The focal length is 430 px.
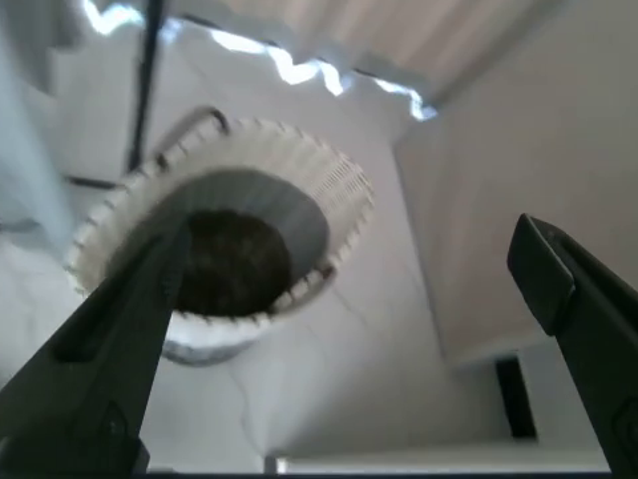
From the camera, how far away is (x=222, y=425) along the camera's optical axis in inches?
38.09

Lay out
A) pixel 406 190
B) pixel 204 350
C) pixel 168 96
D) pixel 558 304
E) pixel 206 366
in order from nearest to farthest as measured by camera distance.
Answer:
pixel 558 304 < pixel 204 350 < pixel 206 366 < pixel 168 96 < pixel 406 190

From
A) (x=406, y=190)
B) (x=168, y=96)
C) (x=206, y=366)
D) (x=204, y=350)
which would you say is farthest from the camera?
(x=406, y=190)

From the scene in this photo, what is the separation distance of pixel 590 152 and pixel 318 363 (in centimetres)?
85.5

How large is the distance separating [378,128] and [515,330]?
90.0 cm

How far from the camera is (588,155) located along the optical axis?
1024mm

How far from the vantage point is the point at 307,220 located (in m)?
1.004

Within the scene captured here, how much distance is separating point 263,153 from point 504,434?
3.675 ft

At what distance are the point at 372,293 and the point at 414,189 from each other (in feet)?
1.455

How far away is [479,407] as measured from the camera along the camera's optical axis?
131.6cm

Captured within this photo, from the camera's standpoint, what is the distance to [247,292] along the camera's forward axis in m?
1.060

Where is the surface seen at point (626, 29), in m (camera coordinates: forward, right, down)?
(0.982, 0.715, -0.488)

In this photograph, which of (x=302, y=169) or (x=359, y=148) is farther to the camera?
(x=359, y=148)

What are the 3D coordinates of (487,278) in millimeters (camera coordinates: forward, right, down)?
(1226, 479, 112)

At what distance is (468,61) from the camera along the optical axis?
159.8 centimetres

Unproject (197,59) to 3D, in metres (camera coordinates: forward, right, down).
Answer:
(1.365, -0.393, -0.579)

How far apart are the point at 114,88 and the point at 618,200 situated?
4.282 ft

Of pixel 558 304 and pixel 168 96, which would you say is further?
pixel 168 96

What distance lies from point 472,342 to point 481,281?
0.179 metres

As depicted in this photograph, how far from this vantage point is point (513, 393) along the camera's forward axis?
1298 mm

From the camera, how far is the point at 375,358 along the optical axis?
1219mm

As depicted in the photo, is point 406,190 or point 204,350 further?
point 406,190

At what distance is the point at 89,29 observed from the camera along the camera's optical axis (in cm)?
122.1
